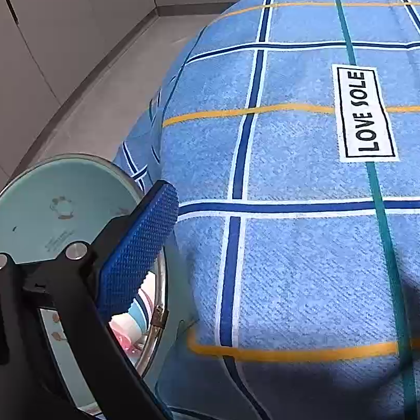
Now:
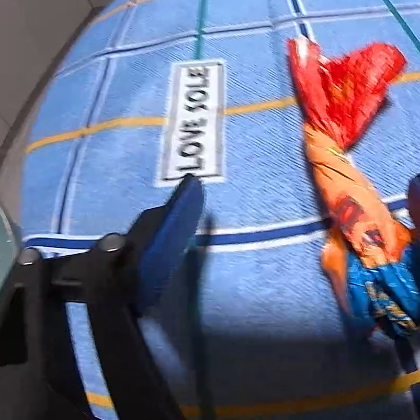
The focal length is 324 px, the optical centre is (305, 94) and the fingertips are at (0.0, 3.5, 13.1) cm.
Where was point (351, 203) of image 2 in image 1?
out of view
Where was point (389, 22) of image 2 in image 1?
out of view
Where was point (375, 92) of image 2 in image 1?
out of view
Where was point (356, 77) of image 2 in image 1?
out of view
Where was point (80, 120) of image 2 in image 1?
[239, 100]
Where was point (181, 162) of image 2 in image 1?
[360, 144]
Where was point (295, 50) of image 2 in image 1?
out of view
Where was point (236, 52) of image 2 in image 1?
[381, 63]
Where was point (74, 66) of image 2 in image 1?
[216, 52]
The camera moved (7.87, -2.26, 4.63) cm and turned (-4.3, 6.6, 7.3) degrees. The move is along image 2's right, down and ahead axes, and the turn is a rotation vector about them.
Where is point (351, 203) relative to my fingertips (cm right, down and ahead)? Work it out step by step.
Same point in image 1: out of view, so can't triangulate
Estimated depth ≈ 11.3 cm
Right of the camera ≈ 1.7 cm
Down from the camera ≈ 4.0 cm
Offset = (right, down, depth) − fingertips = (1.7, 4.0, 11.3) − (0.0, 3.5, 13.1) = (1.7, 0.5, -1.8) cm
Between the fingers? yes
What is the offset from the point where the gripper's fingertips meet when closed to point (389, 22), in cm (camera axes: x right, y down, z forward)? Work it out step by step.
Same point in image 1: out of view, so can't triangulate
Estimated depth ≈ 24.0 cm
Right of the camera ≈ 6.6 cm
Down from the camera ≈ -5.6 cm
Offset = (right, down, depth) − fingertips = (6.6, -5.6, 24.0) − (0.0, 3.5, 13.1) = (6.6, -9.1, 10.9) cm
Between the fingers? no
